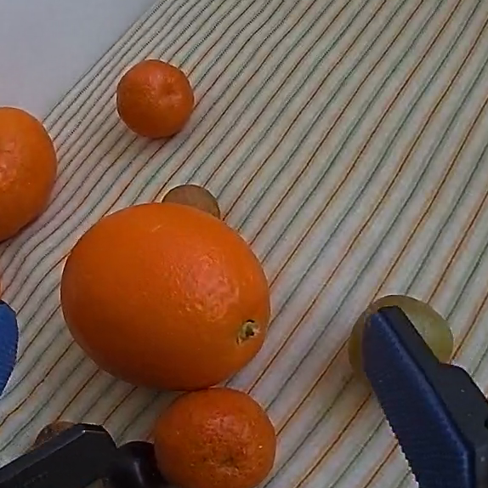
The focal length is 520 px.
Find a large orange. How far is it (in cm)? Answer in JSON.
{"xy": [163, 292], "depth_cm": 15.0}
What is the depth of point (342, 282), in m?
0.182
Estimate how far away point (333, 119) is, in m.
0.220
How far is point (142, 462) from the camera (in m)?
0.154
